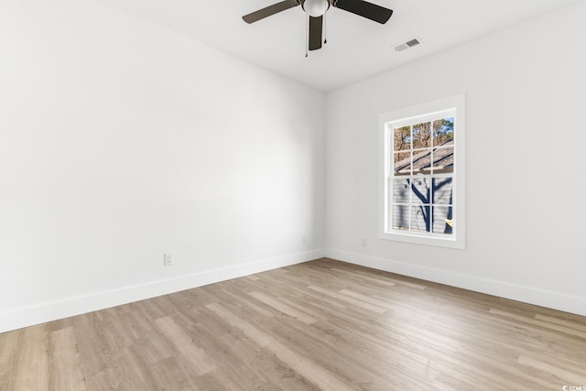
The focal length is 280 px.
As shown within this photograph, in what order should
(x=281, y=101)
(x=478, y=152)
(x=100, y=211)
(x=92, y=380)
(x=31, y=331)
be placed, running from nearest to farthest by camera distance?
(x=92, y=380) < (x=31, y=331) < (x=100, y=211) < (x=478, y=152) < (x=281, y=101)

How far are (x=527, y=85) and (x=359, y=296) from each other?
2.67 metres

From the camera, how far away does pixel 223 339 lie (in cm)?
200

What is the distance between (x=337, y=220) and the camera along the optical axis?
4508 millimetres

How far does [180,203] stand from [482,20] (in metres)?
3.60

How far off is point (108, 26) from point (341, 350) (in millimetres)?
3409

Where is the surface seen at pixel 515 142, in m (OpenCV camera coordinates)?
(2.24, -0.54, 2.80)

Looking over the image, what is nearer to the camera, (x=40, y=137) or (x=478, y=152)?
(x=40, y=137)

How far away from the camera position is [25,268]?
2.22m

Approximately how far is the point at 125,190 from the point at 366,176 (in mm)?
3060

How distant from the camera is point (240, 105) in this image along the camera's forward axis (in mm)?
3578

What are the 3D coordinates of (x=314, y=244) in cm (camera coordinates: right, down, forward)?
(35, 80, 455)

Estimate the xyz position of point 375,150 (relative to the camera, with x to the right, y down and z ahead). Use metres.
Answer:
(1.19, -0.64, 3.97)

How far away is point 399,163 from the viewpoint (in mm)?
3877

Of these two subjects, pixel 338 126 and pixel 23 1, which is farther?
pixel 338 126

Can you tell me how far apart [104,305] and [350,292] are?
2377 millimetres

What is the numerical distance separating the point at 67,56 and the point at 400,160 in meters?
3.82

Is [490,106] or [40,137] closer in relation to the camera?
[40,137]

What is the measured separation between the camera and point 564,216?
100 inches

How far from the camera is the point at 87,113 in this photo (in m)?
2.49

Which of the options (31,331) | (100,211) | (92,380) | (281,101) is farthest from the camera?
(281,101)

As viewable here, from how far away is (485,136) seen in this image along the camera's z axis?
2.98m

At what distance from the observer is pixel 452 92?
3219mm
